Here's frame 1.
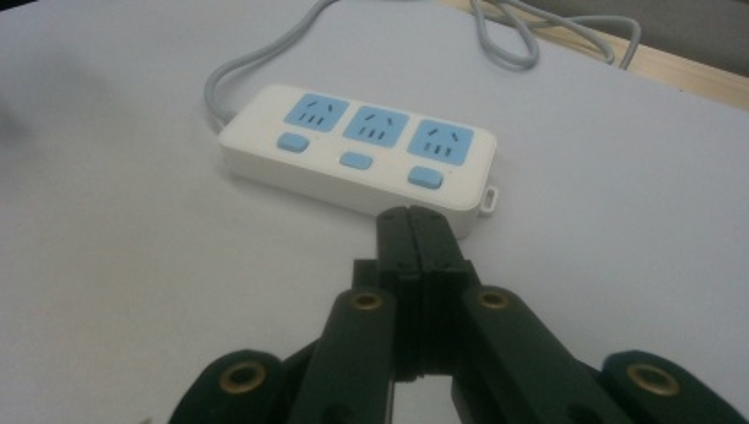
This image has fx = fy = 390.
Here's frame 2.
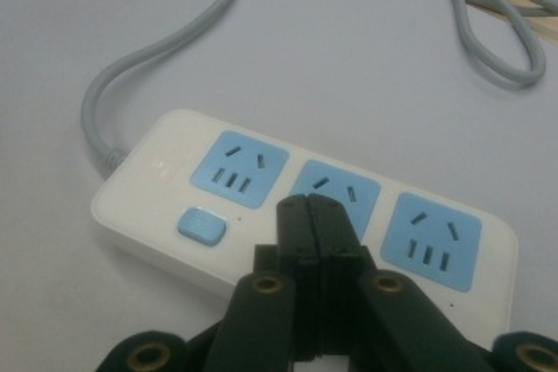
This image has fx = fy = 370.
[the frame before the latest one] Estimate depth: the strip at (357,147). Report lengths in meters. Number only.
0.232
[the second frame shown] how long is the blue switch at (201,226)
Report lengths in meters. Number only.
0.019
